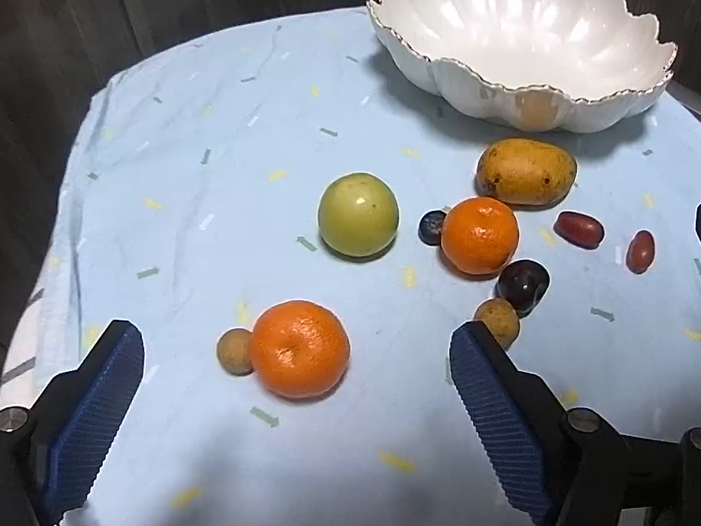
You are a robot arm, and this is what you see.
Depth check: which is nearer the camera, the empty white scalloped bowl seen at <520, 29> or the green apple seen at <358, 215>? Should be the green apple.
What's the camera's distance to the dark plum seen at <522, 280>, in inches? 8.8 inches, roughly.
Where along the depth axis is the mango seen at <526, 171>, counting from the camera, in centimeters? Approximately 26.7 centimeters.
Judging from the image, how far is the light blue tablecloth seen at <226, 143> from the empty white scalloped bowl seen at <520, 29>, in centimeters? About 33.6 centimeters, straight-line.
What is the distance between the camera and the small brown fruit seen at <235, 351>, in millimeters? I'd say 225 millimeters.
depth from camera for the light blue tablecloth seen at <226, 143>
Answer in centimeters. It's roughly 37.0 centimeters from the lens.
